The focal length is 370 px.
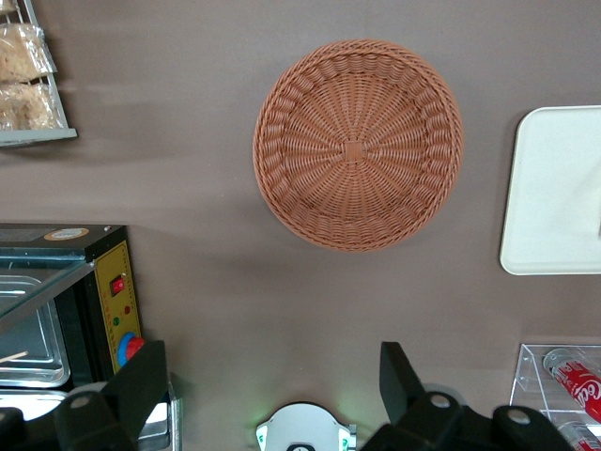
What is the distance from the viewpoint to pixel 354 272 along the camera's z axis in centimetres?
62.5

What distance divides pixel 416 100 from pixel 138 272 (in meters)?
0.539

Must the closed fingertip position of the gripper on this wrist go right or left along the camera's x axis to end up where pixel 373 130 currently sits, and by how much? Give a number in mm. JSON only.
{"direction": "right", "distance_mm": 116}

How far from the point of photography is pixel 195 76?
0.541 meters

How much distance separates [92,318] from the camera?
0.541 meters

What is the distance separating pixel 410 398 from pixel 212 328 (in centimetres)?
61.0

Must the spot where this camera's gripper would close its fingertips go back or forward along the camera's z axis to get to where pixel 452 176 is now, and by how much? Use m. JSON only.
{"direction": "forward", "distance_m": 0.348}

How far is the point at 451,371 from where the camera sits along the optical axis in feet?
2.216

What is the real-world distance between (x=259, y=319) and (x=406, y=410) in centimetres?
57.2

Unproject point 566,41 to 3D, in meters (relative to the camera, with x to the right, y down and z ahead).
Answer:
(0.365, -0.261, 0.504)

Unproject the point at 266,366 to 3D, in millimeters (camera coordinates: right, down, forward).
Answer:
(-70, 260, 693)

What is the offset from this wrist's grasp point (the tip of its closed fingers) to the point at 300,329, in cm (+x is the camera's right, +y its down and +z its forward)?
(0.8, 12.8, 50.0)

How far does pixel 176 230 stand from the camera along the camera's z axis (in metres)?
0.618

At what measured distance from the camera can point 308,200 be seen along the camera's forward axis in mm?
575

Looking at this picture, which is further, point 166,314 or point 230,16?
point 166,314

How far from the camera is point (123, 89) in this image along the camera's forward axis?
21.72 inches

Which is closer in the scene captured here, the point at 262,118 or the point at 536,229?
the point at 262,118

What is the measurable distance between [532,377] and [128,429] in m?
0.761

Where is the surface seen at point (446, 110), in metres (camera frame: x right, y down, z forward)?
(0.193, -0.161, 0.487)

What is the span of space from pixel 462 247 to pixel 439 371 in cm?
24.7

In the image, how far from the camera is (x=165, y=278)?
646mm

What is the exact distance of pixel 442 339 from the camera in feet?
2.151

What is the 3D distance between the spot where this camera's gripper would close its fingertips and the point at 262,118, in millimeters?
397

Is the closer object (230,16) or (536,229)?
(230,16)

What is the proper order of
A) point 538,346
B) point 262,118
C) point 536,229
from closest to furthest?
1. point 262,118
2. point 536,229
3. point 538,346

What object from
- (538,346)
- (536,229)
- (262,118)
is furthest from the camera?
(538,346)

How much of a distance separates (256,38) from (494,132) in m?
0.378
